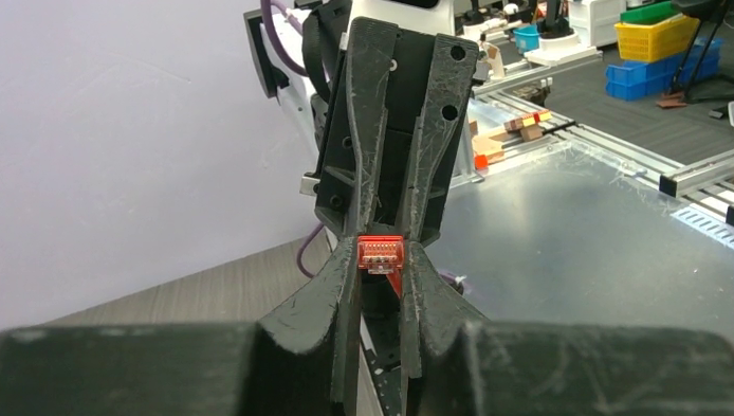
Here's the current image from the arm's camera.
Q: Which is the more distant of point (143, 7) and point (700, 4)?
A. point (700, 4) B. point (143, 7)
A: A. point (700, 4)
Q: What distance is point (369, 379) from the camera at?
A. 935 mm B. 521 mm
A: B. 521 mm
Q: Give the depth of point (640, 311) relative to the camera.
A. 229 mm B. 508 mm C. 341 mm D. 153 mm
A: B. 508 mm
